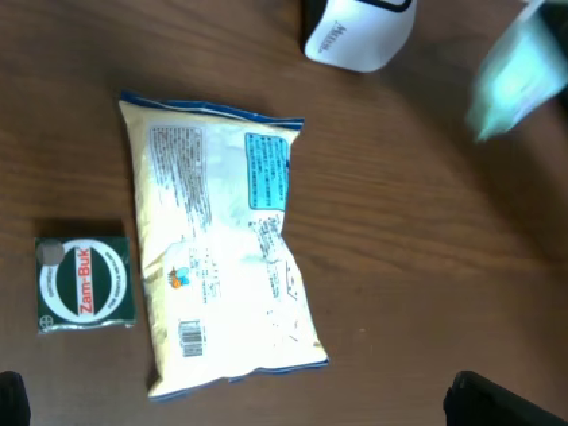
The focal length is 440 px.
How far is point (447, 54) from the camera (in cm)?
48.6
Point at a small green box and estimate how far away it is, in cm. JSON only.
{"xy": [84, 263], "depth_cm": 29.5}
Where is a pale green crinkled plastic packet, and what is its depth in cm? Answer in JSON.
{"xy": [524, 74], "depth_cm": 22.4}
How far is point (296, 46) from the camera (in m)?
0.41
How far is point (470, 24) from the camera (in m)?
0.51
